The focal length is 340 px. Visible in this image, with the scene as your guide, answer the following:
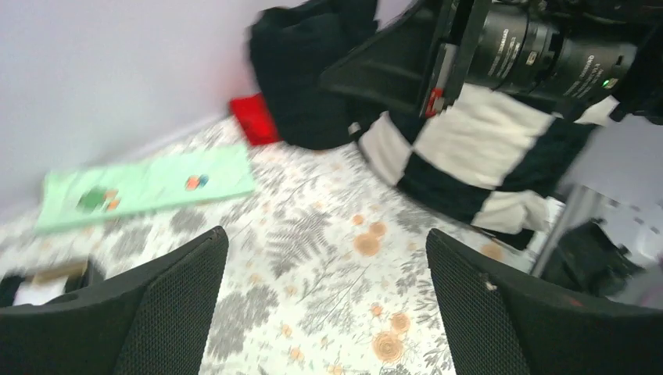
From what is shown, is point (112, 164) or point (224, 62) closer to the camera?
point (112, 164)

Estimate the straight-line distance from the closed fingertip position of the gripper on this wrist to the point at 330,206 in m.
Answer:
0.487

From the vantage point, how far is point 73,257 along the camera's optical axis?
0.520 metres

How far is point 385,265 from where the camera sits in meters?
0.555

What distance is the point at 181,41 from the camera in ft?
2.148

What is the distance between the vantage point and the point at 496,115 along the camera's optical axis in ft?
1.635

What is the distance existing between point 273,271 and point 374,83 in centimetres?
37.4

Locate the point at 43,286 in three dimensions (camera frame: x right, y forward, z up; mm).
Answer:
(-358, 411, -118)

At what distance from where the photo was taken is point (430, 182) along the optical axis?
600mm

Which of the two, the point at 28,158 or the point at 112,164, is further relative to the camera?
the point at 112,164

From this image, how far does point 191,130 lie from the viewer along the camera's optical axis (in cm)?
76.6

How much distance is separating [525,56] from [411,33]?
0.074 meters

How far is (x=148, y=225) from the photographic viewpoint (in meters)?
0.572

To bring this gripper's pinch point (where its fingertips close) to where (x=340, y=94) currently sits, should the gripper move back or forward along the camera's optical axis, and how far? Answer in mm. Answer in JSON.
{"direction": "forward", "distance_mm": 101}

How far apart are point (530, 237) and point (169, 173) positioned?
68.5 centimetres

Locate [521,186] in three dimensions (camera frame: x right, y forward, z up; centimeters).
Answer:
(31.6, 55.9, 0.8)

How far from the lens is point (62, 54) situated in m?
0.522

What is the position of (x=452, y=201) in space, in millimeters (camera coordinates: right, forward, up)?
(210, 591, -18)

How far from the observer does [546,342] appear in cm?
6.6

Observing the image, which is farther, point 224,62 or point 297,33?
point 224,62

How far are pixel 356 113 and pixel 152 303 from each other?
0.679 ft

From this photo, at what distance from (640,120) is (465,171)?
375 mm

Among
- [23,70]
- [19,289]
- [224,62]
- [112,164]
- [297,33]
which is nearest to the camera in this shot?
[297,33]

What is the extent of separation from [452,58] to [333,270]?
15.56 inches

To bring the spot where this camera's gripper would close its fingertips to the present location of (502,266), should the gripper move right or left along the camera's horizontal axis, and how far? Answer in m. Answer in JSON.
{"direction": "right", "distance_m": 0.053}

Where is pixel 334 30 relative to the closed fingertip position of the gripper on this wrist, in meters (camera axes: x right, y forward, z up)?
(0.003, 0.074, 0.126)

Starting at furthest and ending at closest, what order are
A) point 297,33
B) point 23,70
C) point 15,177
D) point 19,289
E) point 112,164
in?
point 112,164 → point 15,177 → point 23,70 → point 19,289 → point 297,33
